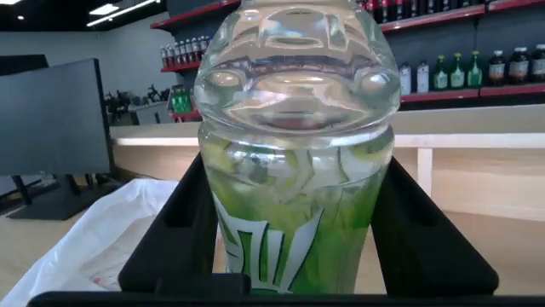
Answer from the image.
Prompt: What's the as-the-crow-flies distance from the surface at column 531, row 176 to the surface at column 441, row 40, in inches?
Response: 63.2

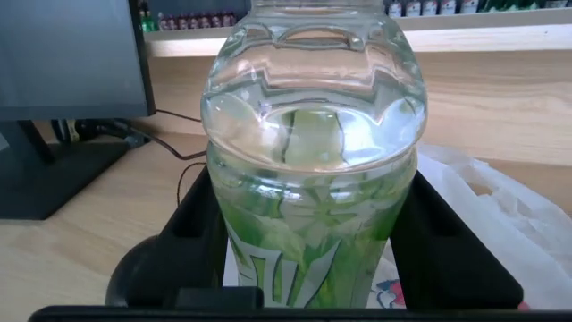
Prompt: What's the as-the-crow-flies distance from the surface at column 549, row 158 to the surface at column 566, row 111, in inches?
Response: 2.5

